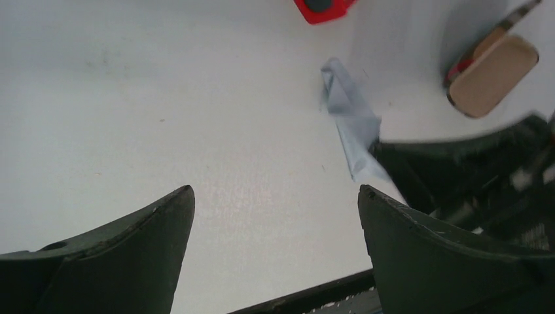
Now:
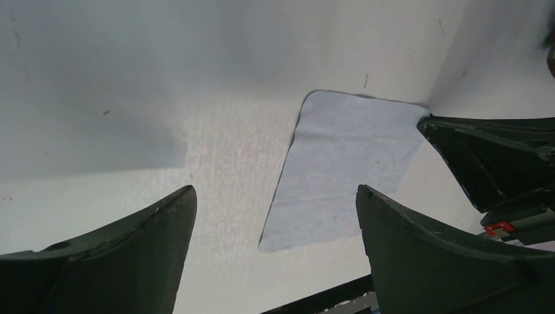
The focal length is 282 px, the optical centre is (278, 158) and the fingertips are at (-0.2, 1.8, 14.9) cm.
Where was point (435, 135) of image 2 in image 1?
[381, 154]
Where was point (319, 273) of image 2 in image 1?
[304, 266]
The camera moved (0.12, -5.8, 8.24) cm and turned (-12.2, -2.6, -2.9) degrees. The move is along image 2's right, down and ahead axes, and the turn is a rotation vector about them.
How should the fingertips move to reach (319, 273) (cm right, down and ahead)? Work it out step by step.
Same point in image 1: (304, 266)
Lens distortion: small
Without the rotation = (304, 266) rotated by (12.2, 2.6, 2.9) degrees = (311, 203)
Disparity in y = 203 − 273 = -70 px
Pixels from centre = 203 − 158 = 45 px
Depth = (focal length × move down − pixels from centre × move ahead) ÷ disparity = (282 × (-5.8) − 45 × 8.24) ÷ (-70) = (-1635.6 − 370.8) ÷ (-70) = -2006.4 ÷ (-70) = 28.7 cm
Right of the camera = (x − centre x) × depth ÷ focal length = (319 − 278) × 28.7 ÷ 282 = 4.2 cm
Down from the camera = (y − centre y) × depth ÷ focal length = (273 − 158) × 28.7 ÷ 282 = 11.7 cm
Offset = (right, down, depth) − fingertips = (4.2, 11.7, 28.7) − (-0.2, 1.8, 14.9) = (4.4, 9.9, 13.8) cm
Between the fingers? no
